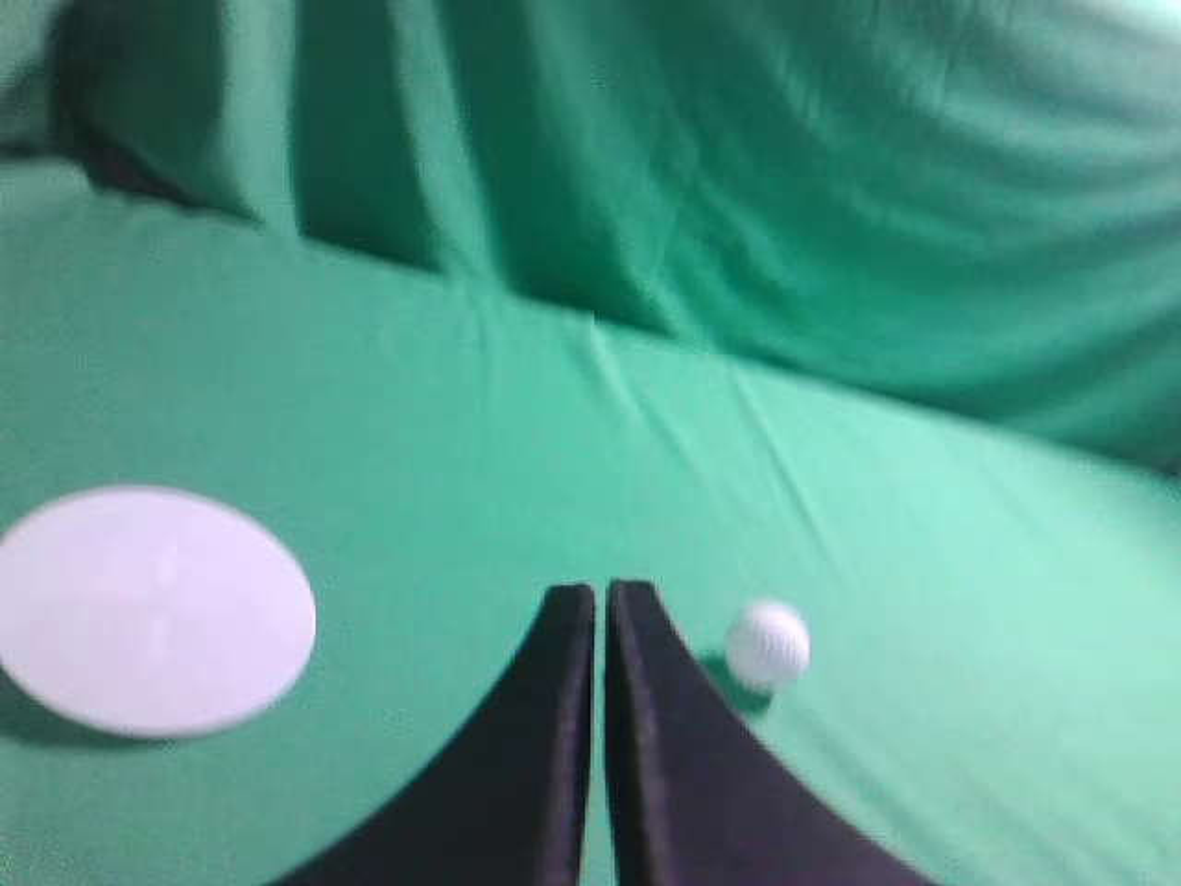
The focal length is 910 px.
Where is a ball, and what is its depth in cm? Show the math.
Location: (768, 645)
Edge pixels: (767, 600), (767, 693)
Apparent size = 693 - 600 = 93 px
Actual size ~ 4.3 cm
Depth = focal length * actual size / apparent size = 910 * 4.3 / 93 = 42.1 cm
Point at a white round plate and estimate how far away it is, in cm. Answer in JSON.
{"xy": [157, 617], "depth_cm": 34.7}
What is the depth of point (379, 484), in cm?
47.7
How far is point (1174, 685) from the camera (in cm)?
59.3
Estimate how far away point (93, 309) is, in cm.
52.3
